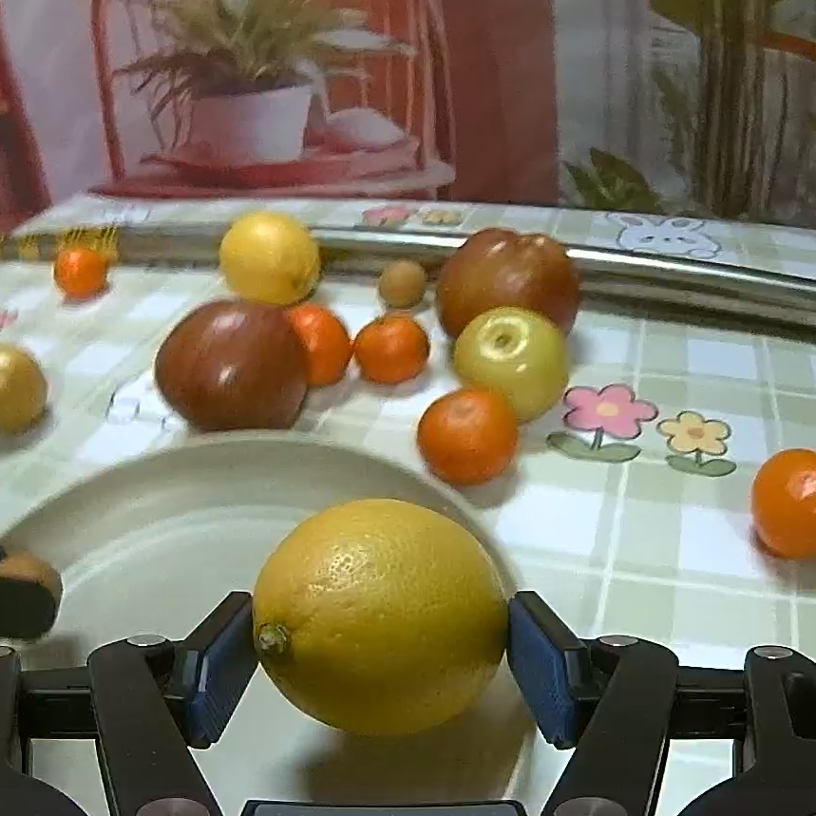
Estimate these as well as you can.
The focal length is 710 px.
**Compared with the cream plate at x=155, y=539, is the lemon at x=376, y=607 closer to the camera or farther from it?**
Closer.

**In the robot's view, is the green apple narrower than 1 inch? Yes or no?**
No.

**quick one: in the image, would the cream plate at x=155, y=539 go down or up to get to the green apple?**
Up.

**Is the lemon thinner than 3 inches across? Yes or no?**
Yes.

